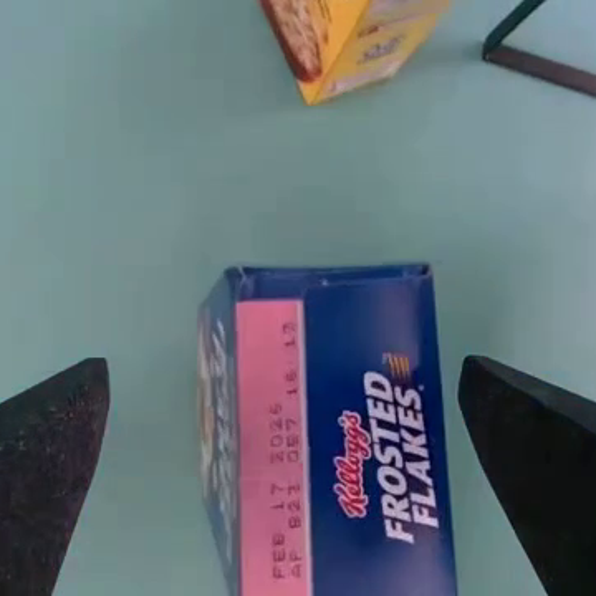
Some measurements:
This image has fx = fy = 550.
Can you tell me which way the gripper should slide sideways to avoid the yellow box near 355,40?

left

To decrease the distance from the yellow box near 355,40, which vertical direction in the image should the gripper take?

up

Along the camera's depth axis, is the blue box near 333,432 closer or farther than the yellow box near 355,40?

closer

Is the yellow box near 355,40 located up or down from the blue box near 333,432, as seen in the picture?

up

